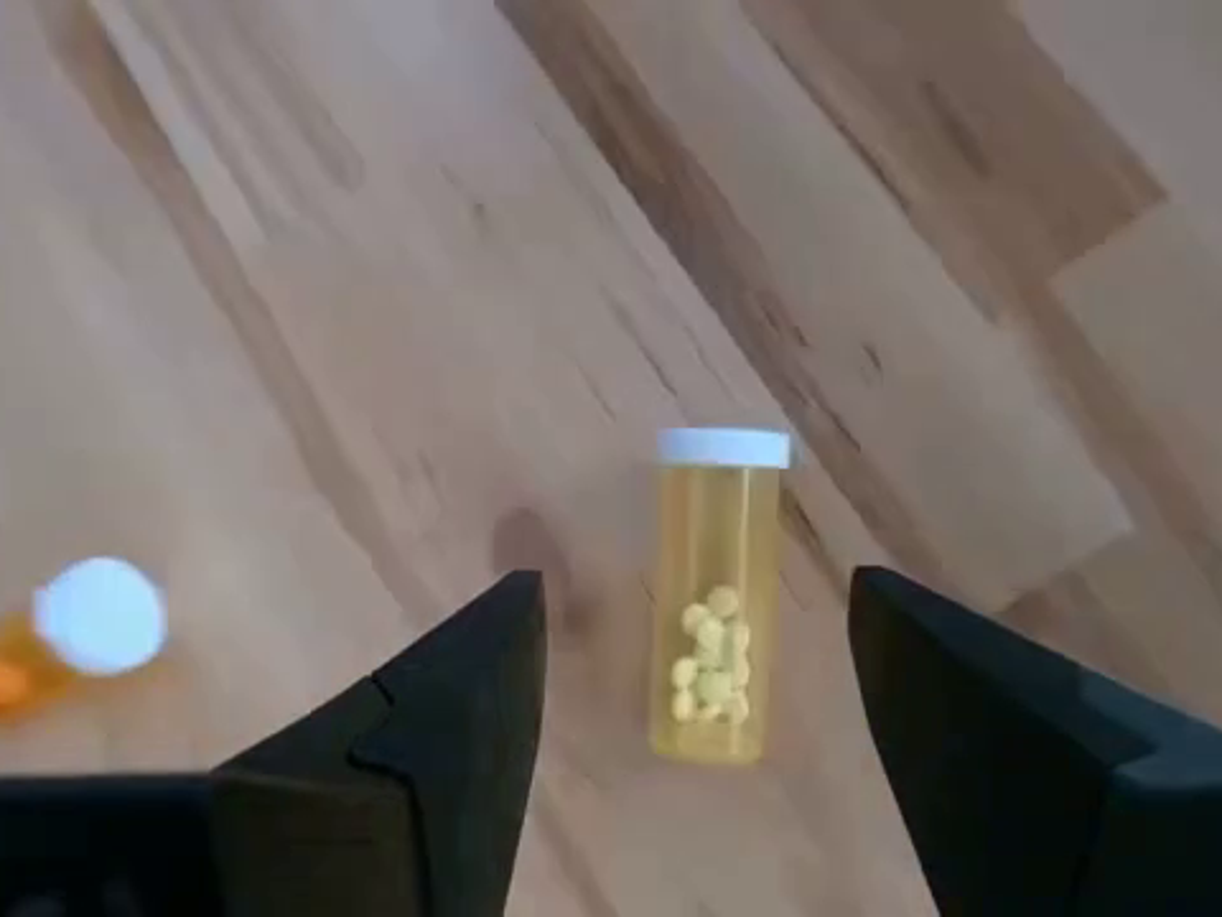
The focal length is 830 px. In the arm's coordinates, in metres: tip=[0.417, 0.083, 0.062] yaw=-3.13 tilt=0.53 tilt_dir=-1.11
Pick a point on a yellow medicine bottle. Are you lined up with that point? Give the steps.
Yellow medicine bottle: at (721, 599)
Where the gripper would land: (759, 584)
Gap right in the picture: about -0.008 m
Gap up in the picture: about -0.003 m
Picture right, in the arm's axes = (cos(yaw), sin(yaw)) = (cos(-3.13), sin(-3.13)) = (-1.000, -0.012)
Picture up, in the arm's axes = (-sin(yaw), cos(yaw)) = (0.012, -1.000)
Move = gap right * picture right + gap up * picture up = -0.008 * (-1.000, -0.012) + (-0.003) * (0.012, -1.000) = (0.008, 0.003) m
Goal = tip + move = (0.417, 0.083) + (0.008, 0.003) = (0.425, 0.086) m
Distance to move = sqrt(0.008^2 + 0.003^2) = 0.009 m
Lined up (within 0.02 m)? 0.009 < 0.02, so yes
